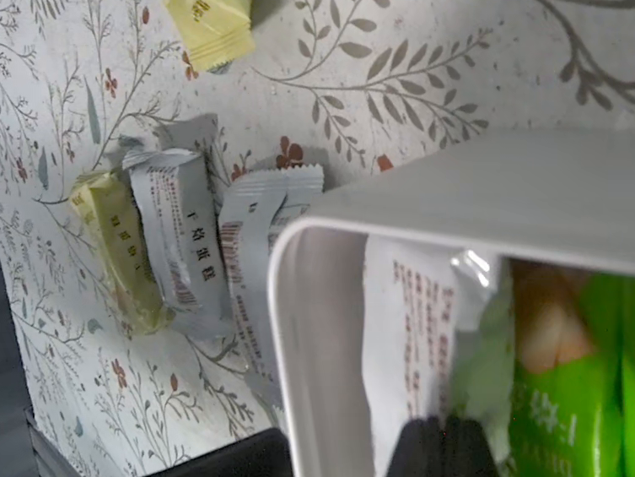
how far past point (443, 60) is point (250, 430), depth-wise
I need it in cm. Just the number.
15.1

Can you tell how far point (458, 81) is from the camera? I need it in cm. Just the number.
13.9

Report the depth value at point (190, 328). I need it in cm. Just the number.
31.1

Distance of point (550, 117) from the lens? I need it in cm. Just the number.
12.2

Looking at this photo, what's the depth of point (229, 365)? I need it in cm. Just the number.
29.2

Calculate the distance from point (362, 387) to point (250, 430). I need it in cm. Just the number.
16.6

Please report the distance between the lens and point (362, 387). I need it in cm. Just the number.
13.7

